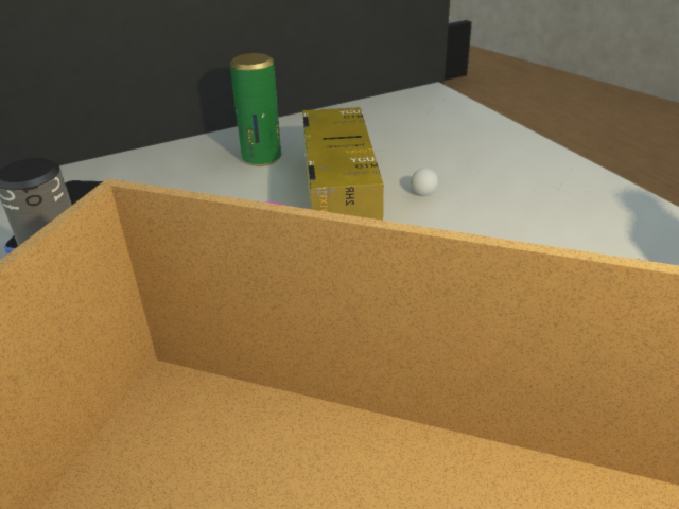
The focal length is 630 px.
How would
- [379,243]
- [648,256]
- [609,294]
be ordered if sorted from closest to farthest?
[609,294], [379,243], [648,256]

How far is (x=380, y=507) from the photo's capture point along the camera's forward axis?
0.41 m

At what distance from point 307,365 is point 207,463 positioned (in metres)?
0.10

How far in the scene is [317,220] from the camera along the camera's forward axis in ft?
1.29

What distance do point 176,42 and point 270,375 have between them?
527 mm

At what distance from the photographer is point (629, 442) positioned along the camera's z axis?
41.3 centimetres

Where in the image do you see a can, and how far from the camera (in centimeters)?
[256, 108], 77.3 centimeters

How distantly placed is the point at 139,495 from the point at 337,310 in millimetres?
183

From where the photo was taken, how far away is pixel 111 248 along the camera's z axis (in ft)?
1.46

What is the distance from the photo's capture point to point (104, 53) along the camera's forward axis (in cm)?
79.4

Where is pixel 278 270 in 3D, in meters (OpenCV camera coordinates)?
(-0.041, 0.011, 0.428)

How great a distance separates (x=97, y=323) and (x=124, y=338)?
39mm

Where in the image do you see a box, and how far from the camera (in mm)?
[342, 163], 675 mm

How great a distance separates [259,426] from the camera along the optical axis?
469mm

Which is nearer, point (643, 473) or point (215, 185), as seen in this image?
point (643, 473)

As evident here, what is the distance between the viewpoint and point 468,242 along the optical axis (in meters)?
0.37

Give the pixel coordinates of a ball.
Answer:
(424, 181)

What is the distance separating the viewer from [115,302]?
1.510ft

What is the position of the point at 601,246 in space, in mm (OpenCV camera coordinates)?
(272, -8, 654)
